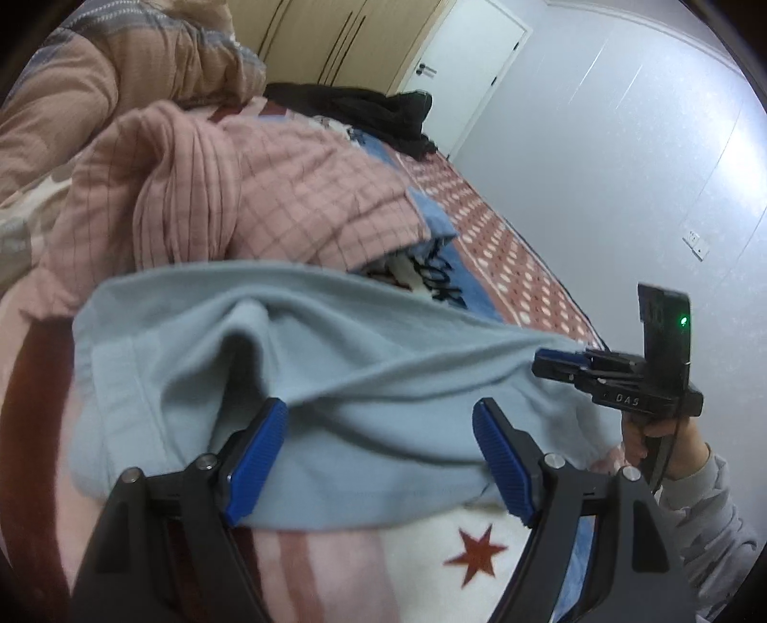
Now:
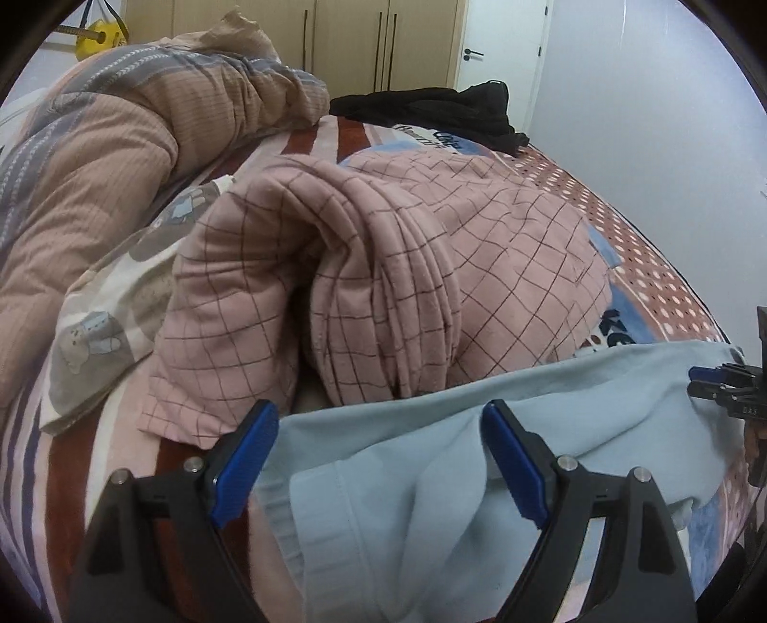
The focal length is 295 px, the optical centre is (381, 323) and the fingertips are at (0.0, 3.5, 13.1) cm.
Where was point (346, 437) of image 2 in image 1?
[140, 303]
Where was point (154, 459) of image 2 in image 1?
[23, 339]
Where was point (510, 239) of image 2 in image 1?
[303, 175]
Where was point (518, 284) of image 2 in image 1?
[292, 203]
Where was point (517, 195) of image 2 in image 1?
[334, 152]
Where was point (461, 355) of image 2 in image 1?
[231, 250]
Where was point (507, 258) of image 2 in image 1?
[292, 185]
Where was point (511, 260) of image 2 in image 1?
[295, 187]
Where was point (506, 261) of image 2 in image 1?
[289, 187]
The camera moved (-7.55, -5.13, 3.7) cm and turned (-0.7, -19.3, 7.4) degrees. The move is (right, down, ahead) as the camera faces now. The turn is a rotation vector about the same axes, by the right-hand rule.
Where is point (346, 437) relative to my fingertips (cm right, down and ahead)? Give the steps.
Match in image 1: (140, 303)
Lens distortion: large, but it has little effect on this depth
With the camera's turn undone = (140, 303) rotated by (0.7, 19.3, -7.4) degrees = (273, 323)
Parallax in y = 323 − 437 = -114 px
Pixels from centre = 323 − 323 = 0 px
Depth = (focal length × move down − pixels from centre × move ahead) / parallax = (295 × (-5.13) − 0 × 3.7) / (-114) = (-1513.35 − 0) / (-114) = -1513.35 / (-114) = 13.3 cm
Right of the camera ≈ -1.7 cm
Down from the camera ≈ 5.5 cm
From the fingertips = (right, down, depth) − fingertips = (-1.7, 5.5, 13.3) − (0.0, 3.5, 13.1) = (-1.7, 2.0, 0.2) cm
Between the fingers? no
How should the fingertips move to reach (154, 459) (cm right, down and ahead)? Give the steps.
Match in image 1: (23, 339)
Lens distortion: too large to triangulate
Estimated depth ≈ 14.1 cm
Right of the camera ≈ -15.7 cm
Down from the camera ≈ 9.5 cm
From the fingertips = (right, down, depth) − fingertips = (-15.7, 9.5, 14.1) − (0.0, 3.5, 13.1) = (-15.7, 6.0, 1.0) cm
Between the fingers? no
